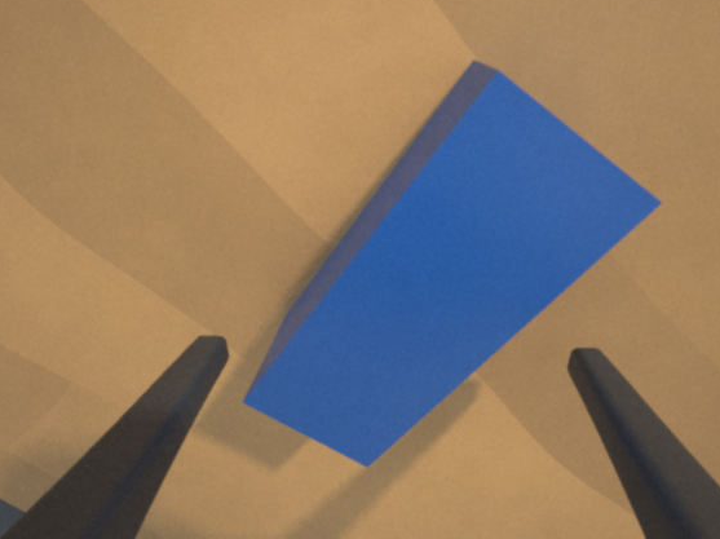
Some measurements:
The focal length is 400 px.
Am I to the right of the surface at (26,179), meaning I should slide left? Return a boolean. true
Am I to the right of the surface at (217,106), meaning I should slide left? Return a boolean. true
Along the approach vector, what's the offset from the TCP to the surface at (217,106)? 2 cm ahead.
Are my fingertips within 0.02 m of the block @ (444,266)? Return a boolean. false
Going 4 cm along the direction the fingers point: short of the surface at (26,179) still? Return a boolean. false
